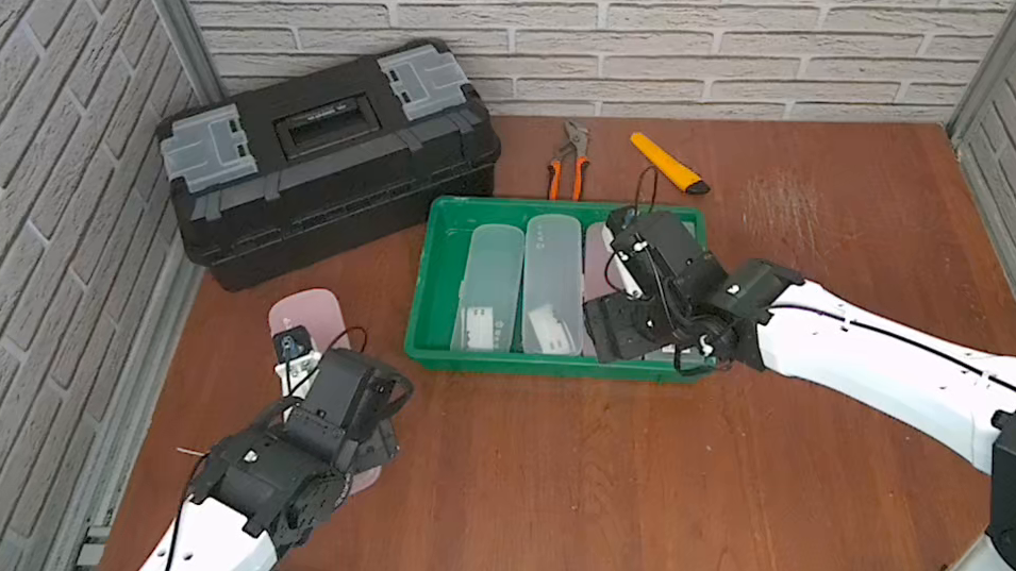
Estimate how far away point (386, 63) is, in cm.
106.0
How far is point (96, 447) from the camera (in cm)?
94.6
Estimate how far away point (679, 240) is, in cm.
66.9
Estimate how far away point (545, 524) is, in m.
0.848
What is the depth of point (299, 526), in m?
0.542
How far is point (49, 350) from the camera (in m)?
0.850
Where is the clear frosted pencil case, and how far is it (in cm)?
(484, 320), 98.4 cm
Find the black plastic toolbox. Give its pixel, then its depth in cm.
(256, 179), 92.8 cm
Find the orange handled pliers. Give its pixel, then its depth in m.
(579, 136), 1.205 m
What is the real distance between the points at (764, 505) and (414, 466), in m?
0.401
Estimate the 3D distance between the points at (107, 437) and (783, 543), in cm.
81.7
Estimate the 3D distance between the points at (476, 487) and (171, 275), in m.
0.559
